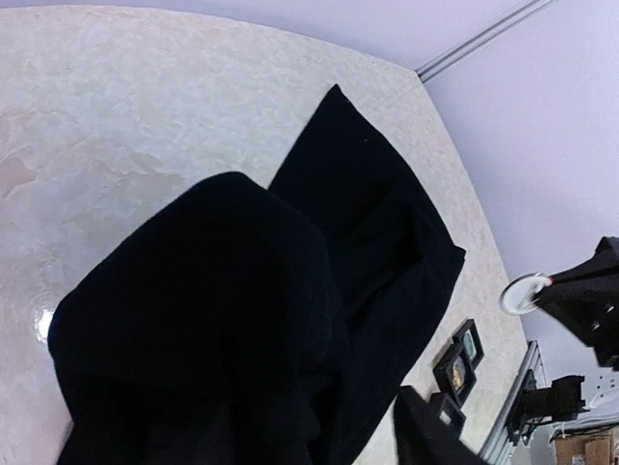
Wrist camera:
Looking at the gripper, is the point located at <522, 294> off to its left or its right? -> right
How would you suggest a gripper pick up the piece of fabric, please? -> Pinch a raised fold and lift gently.
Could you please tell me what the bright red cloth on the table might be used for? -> I'm afraid the cloth on the table looks black rather than red, and its use isn't clear from the photo.
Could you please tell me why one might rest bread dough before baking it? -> To let it rise and relax.
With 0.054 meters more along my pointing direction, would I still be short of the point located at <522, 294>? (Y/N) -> Y
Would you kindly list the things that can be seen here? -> I can see dark fabric on a pale, marbled surface, some small dark-framed items, a black mechanical part with a white round tip, other black equipment and a pale wall.
